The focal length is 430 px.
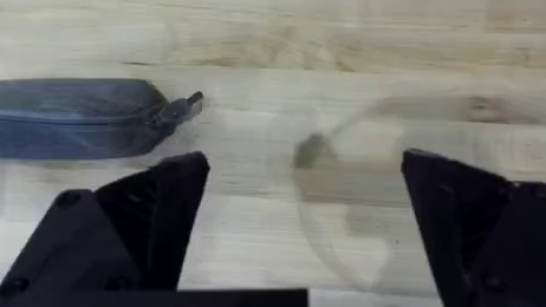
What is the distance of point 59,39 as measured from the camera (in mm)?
486

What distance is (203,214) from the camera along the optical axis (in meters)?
0.465

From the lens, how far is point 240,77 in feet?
1.491

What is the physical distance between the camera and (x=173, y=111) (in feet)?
1.423

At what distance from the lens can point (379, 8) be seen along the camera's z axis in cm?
42.9

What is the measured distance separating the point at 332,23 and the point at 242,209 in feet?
0.707

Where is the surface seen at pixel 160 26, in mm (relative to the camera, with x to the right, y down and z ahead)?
(-121, -137, 467)

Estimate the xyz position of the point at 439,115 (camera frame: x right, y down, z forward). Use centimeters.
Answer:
(16.7, -3.9, 42.3)

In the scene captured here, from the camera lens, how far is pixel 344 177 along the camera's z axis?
44.0 centimetres

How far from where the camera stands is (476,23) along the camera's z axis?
414 millimetres

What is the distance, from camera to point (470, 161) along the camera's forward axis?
42.0 cm

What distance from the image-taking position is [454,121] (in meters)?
0.420

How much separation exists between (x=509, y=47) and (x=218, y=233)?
1.153 feet

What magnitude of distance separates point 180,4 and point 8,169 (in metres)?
0.265

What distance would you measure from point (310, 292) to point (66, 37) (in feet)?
1.247

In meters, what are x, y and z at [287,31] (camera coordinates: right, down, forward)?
(0.016, -0.128, 0.445)

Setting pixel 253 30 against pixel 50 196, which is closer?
pixel 253 30

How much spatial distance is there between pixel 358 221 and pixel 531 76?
0.224m

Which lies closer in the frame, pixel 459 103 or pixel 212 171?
pixel 459 103

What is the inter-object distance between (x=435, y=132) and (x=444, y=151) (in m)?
0.021

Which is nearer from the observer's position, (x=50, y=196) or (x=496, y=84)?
(x=496, y=84)
